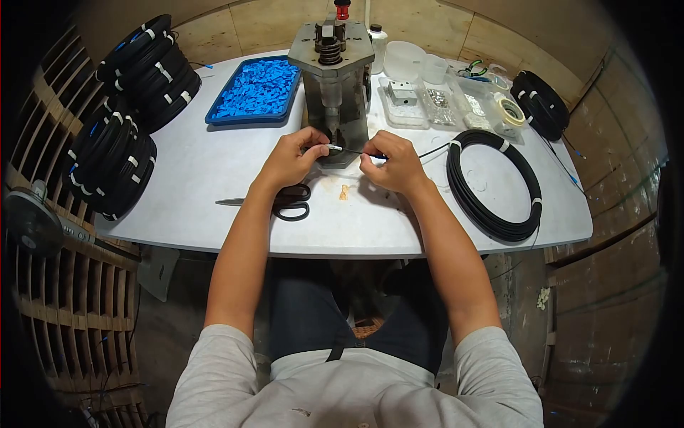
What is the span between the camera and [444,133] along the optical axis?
489mm

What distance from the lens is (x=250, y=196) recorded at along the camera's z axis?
1.107 feet

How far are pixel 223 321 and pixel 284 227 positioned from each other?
0.20 m

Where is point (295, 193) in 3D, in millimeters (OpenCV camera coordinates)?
(-86, -43, 419)

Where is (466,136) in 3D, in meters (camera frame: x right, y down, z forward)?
(0.310, -0.196, 0.450)

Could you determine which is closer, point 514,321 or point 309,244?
point 309,244

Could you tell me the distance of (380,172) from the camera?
1.168ft

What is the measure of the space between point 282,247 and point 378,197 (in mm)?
204

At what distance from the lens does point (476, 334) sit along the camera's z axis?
9.54 inches

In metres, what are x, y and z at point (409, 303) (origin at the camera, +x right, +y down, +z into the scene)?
(0.181, 0.226, 0.518)

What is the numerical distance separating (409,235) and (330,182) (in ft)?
0.60

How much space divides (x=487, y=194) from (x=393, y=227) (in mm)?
255

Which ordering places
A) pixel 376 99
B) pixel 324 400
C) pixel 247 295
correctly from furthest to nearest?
pixel 376 99, pixel 247 295, pixel 324 400

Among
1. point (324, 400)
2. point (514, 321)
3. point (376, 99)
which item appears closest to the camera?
point (324, 400)

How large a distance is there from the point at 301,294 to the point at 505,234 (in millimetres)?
466

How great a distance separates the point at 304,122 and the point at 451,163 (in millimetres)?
344

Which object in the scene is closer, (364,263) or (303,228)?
(303,228)

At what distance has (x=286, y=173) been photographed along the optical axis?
13.55 inches

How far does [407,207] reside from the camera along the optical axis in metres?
0.41

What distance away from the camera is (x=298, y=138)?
338 millimetres

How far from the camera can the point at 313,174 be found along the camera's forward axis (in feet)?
1.44

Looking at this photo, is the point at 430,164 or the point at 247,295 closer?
the point at 247,295

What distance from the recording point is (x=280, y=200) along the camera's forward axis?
0.41 meters
